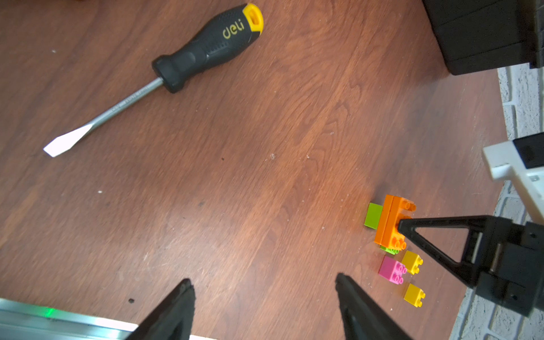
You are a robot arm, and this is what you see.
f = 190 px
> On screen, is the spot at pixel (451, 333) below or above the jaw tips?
below
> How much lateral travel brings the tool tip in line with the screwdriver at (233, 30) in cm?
left 2.5 centimeters
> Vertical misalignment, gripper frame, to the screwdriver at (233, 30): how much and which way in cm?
up 11.2 centimeters
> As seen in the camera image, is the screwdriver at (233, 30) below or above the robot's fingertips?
above
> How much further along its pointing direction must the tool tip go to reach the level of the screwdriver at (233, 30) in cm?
10.2 centimeters
